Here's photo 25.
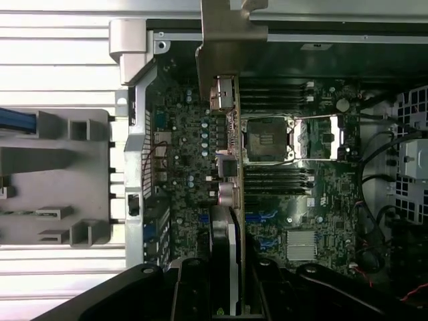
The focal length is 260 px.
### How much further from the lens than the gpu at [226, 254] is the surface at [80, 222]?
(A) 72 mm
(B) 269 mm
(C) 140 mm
B

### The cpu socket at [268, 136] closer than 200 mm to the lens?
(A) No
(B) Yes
A

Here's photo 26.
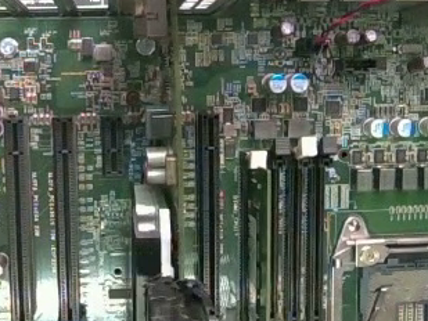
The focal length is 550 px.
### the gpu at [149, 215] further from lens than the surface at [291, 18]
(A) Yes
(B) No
B

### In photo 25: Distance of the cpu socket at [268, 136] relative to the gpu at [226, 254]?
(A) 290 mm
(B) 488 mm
A

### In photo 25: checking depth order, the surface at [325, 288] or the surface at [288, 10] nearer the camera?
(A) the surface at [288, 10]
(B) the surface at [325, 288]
B

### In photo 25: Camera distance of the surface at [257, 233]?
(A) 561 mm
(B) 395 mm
B

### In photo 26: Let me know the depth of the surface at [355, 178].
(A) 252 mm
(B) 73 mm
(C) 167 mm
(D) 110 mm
A

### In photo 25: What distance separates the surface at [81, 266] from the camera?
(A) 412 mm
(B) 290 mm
A

